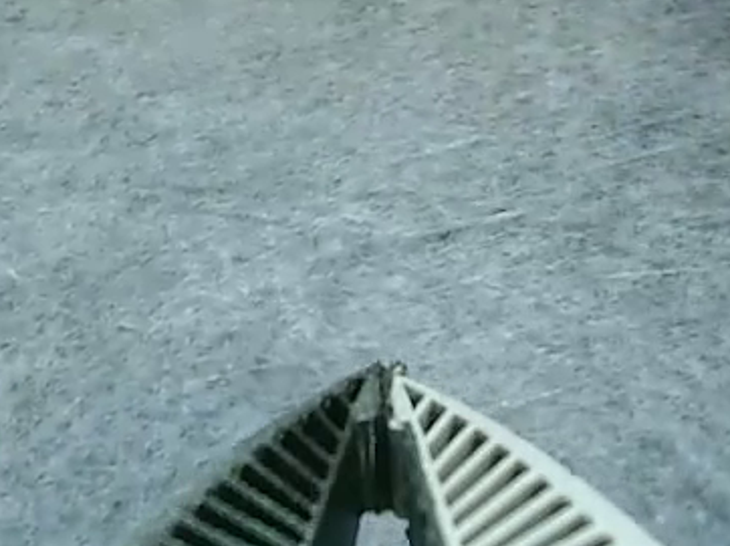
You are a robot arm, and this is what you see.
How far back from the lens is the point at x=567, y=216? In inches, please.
8.3 inches

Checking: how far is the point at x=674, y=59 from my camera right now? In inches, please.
8.9 inches

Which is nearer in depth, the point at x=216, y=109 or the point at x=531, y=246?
the point at x=531, y=246

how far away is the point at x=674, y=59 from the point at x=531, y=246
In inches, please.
2.6 inches

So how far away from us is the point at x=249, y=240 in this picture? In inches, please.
9.0 inches

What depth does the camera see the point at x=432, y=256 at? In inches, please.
8.4 inches

